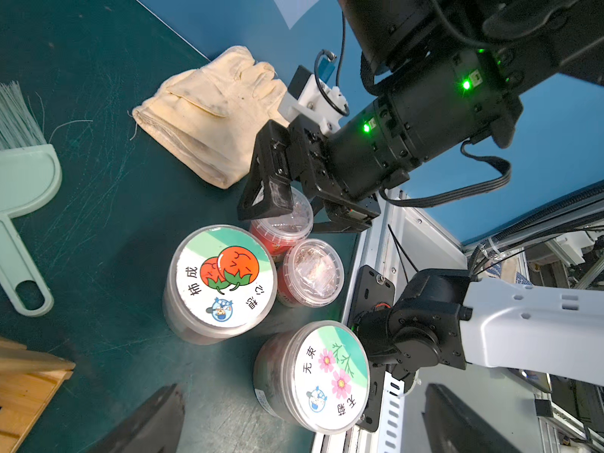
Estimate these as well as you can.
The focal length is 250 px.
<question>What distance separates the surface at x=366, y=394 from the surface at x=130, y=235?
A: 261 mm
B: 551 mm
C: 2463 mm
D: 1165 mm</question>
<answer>A</answer>
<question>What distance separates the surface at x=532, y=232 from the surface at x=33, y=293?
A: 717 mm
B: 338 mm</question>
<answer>A</answer>
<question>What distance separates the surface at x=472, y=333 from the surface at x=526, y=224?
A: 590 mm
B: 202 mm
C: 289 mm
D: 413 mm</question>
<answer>D</answer>
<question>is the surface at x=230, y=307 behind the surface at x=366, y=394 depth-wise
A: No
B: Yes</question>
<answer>A</answer>
